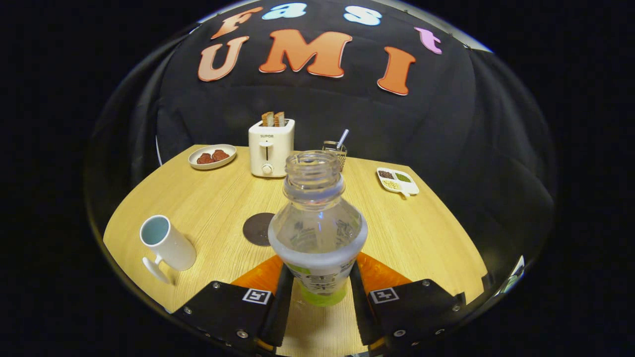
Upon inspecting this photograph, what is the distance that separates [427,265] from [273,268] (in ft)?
0.990

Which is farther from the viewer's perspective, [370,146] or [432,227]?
[370,146]

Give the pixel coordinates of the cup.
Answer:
[166, 243]

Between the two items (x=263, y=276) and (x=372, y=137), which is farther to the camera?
(x=372, y=137)

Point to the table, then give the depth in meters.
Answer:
(421, 233), 0.316 meters

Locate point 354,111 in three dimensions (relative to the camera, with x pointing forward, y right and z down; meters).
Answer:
(0.572, 0.128, -0.330)

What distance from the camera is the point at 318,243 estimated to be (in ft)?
0.268

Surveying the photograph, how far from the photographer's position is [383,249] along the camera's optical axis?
282 mm

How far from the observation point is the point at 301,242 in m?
0.083

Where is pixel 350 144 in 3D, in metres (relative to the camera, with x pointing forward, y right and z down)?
(0.656, 0.120, -0.197)

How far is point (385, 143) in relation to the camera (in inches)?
25.48

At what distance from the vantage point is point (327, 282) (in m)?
0.097

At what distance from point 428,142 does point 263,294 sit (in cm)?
83.8

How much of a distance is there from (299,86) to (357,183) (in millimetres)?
473

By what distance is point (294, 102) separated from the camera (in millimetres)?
551

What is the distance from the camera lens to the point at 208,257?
20.8 centimetres

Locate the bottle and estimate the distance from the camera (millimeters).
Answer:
(317,223), 84 millimeters

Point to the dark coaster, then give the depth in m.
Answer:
[258, 229], 0.284 m

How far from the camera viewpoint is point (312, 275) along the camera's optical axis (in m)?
0.088

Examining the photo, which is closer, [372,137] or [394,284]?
[394,284]

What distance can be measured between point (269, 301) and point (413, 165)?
820 millimetres
